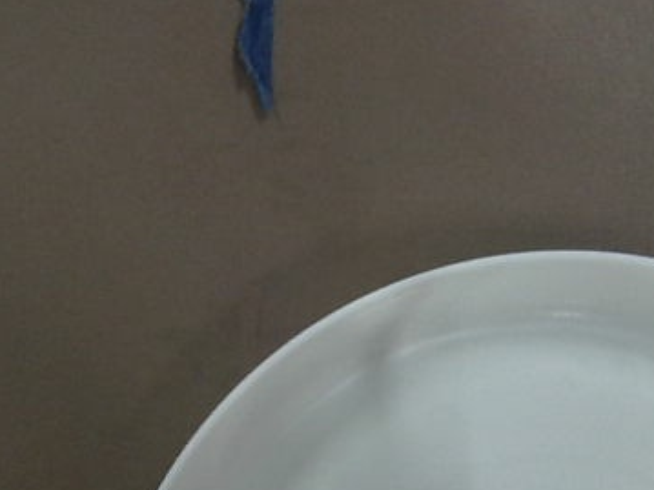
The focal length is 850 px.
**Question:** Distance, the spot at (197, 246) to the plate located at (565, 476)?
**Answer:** About 9.5 centimeters

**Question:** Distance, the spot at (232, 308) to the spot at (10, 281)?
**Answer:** About 5.2 centimeters

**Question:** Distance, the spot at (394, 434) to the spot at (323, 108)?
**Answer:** About 7.7 centimeters

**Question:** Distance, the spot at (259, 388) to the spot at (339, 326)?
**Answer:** About 2.0 centimeters

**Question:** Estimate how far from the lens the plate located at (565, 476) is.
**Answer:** About 17.8 centimeters

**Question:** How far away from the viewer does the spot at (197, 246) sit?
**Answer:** About 19.3 centimeters

